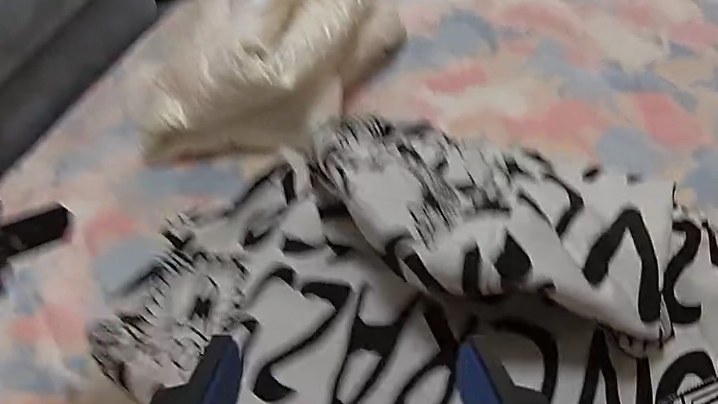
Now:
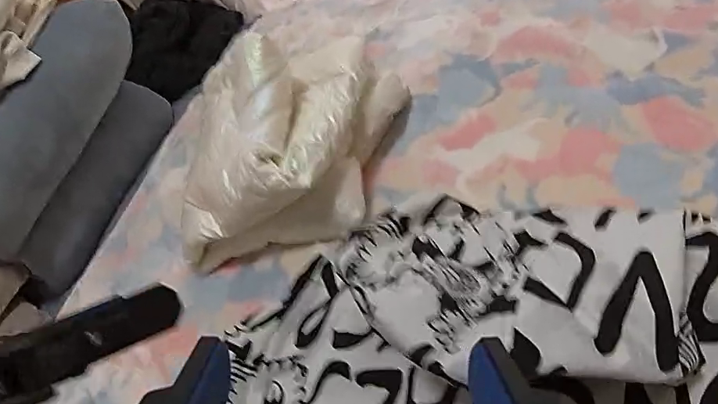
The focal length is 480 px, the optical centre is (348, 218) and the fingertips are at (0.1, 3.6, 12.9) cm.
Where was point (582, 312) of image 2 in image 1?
[570, 243]
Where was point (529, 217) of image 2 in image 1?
[518, 151]
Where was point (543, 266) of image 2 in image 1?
[533, 191]
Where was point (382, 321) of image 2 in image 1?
[360, 202]
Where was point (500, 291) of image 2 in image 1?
[493, 197]
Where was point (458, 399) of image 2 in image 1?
[412, 322]
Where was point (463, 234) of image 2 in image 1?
[447, 154]
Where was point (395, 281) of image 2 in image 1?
[379, 168]
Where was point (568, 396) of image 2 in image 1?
[532, 341]
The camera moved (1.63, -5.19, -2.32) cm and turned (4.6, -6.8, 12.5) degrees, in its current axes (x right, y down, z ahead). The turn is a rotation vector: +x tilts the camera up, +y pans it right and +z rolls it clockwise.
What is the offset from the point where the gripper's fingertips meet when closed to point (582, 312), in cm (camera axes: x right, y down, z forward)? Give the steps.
Match in image 1: (570, 243)
Lens distortion: too large to triangulate
Estimated depth ≈ 24.9 cm
Right of the camera ≈ 13.5 cm
Down from the camera ≈ 5.4 cm
From the fingertips = (right, down, depth) − fingertips = (13.5, 5.4, 24.9) − (0.1, 3.6, 12.9) = (13.4, 1.8, 12.0) cm
If I closed now, would that point be between the fingertips? no
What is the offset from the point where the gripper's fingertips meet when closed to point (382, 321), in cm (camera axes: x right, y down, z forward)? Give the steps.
Match in image 1: (360, 202)
Lens distortion: small
Without the rotation = (360, 202) rotated by (-4.6, 6.8, -12.5) degrees = (417, 232)
Shift in y = 232 − 321 = -89 px
Pixels from centre = 232 − 218 = 14 px
Depth = (focal length × move down − pixels from centre × move ahead) ÷ shift = (480 × (-5.19) − 14 × (-2.32)) ÷ (-89) = (-2491.2 − (-32.48)) ÷ (-89) = -2458.72 ÷ (-89) = 27.6 cm
Right of the camera = (x − centre x) × depth ÷ focal length = (382 − 348) × 27.6 ÷ 480 = 2.0 cm
Down from the camera = (y − centre y) × depth ÷ focal length = (321 − 218) × 27.6 ÷ 480 = 5.9 cm
From the fingertips = (right, down, depth) − fingertips = (2.0, 5.9, 27.6) − (0.1, 3.6, 12.9) = (1.9, 2.3, 14.7) cm
If I closed now, would that point be between the fingertips? no
